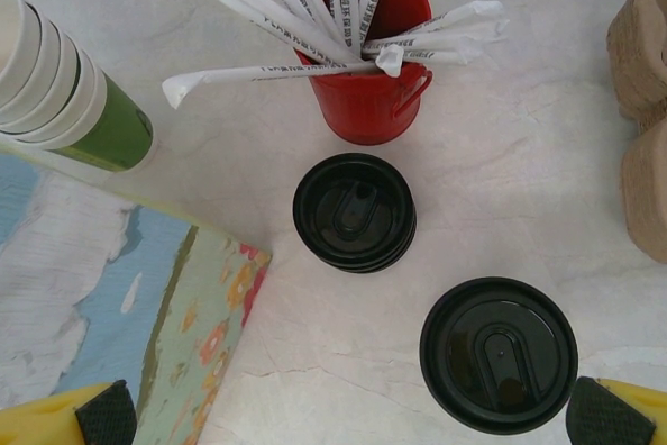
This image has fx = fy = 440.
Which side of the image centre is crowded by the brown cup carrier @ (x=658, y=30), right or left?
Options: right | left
right
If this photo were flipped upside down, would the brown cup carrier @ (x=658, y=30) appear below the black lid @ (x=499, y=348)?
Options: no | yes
yes
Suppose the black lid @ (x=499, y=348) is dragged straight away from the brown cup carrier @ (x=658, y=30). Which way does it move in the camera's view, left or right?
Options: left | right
left
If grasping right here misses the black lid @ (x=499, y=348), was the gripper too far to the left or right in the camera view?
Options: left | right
left
